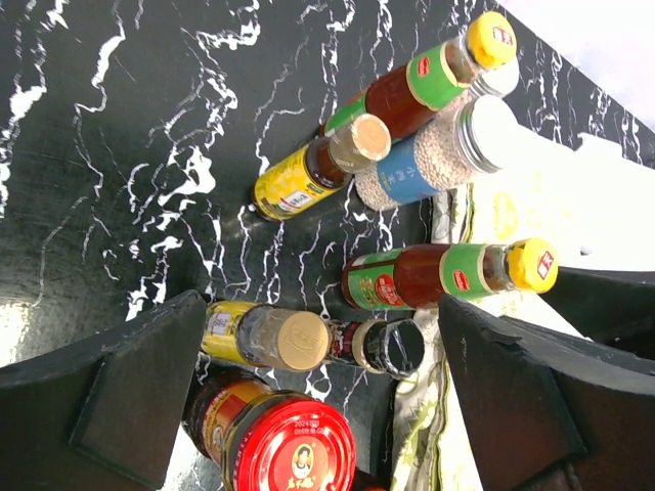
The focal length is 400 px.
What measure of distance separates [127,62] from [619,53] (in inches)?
28.54

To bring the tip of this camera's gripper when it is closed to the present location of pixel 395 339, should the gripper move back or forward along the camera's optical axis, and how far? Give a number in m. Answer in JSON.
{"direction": "forward", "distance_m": 0.126}

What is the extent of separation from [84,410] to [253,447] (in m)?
0.134

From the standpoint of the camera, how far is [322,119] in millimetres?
398

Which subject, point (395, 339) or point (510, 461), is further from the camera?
point (395, 339)

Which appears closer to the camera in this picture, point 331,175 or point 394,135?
point 331,175

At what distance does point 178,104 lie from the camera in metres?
0.328

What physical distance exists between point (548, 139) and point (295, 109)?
0.426m

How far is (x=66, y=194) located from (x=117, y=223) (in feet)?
0.124

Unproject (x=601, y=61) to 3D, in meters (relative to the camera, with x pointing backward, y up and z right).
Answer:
(-0.657, 0.312, 0.453)

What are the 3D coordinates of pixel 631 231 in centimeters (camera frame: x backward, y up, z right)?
(-56.3, 2.5, 43.2)

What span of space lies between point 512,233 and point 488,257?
0.836 ft

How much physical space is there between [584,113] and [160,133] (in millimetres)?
684

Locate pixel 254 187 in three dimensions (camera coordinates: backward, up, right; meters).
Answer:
(-0.337, 0.052, -0.063)

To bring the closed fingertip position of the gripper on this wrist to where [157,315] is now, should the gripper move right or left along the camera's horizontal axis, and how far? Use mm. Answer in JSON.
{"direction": "left", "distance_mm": 46}

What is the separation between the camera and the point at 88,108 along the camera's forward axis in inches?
11.57

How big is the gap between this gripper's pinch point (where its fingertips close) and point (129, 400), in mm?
75

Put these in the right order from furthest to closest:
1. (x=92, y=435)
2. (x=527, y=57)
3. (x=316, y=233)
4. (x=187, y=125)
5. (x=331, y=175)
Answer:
(x=527, y=57) > (x=316, y=233) > (x=187, y=125) > (x=331, y=175) > (x=92, y=435)

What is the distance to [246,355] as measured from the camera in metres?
0.221

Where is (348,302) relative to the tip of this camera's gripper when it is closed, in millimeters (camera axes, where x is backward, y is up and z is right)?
(-231, -31, 20)

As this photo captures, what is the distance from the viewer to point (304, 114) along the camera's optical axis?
38.9 centimetres

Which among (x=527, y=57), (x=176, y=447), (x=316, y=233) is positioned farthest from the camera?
(x=527, y=57)

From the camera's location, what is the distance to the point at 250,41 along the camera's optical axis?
1.212 feet

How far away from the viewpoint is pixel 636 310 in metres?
0.247

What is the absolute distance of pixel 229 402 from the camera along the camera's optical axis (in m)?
0.249

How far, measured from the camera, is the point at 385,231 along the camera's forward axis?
0.419 metres
